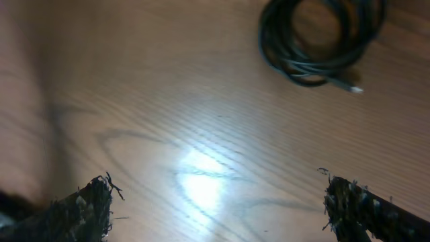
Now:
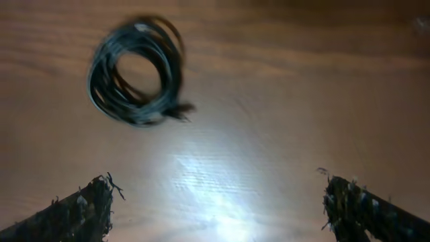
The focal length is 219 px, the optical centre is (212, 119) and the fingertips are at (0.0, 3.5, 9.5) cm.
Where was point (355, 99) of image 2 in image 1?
out of view
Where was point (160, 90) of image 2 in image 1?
[333, 52]
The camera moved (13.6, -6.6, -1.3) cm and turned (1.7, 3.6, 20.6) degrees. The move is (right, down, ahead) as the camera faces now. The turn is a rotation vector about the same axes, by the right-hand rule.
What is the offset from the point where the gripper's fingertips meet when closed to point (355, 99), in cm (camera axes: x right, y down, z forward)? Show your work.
Match in image 1: out of view, so can't triangulate
Depth by eye ≈ 22.1 cm
Right of the camera ≈ 14.6 cm
Down from the camera ≈ -2.0 cm
From the fingertips = (right, down, depth) − fingertips = (14.6, -2.0, 22.1) − (0.0, 3.5, 9.5) = (14.6, -5.5, 12.6) cm
Between the fingers? no
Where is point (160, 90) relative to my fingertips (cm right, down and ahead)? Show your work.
Match in image 1: (333, 52)
Lens distortion: small
With the camera's turn undone = (333, 52) rotated by (-1.7, -3.6, -20.6) degrees = (286, 26)
Shift in x = 286 − 160 = 126 px
Pixels from centre = 286 − 212 = 74 px
Depth = (focal length × move right − pixels from centre × move ahead) / shift = (219 × 13.6 − 74 × (-1.3)) / 126 = (2978.4 − (-96.2)) / 126 = 3074.6 / 126 = 24.4 cm
Right of the camera = (x − centre x) × depth / focal length = (160 − 212) × 24.4 / 219 = -5.8 cm
Down from the camera = (y − centre y) × depth / focal length = (90 − 119) × 24.4 / 219 = -3.2 cm
From the fingertips = (right, down, depth) − fingertips = (-5.8, -3.2, 24.4) − (0.0, 3.5, 9.5) = (-5.8, -6.7, 14.9) cm
Between the fingers? no
